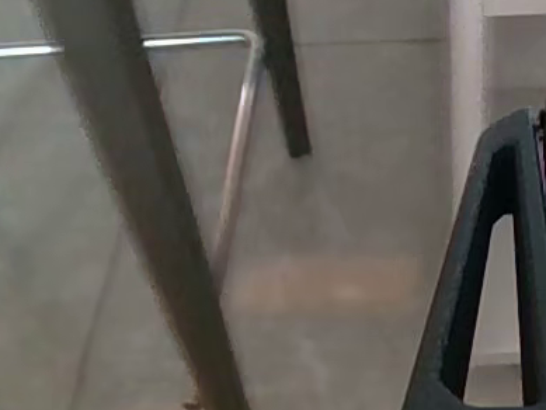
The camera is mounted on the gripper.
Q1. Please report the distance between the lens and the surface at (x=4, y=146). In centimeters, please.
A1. About 117.3 cm.

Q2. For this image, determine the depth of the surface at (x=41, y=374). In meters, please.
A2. Looks like 0.933 m.

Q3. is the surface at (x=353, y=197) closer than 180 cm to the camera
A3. Yes

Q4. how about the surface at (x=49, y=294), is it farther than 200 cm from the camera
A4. No

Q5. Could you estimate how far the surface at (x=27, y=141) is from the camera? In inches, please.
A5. About 46.1 in.

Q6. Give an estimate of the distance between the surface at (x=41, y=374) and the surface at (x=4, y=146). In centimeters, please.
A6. Close to 34.7 cm.

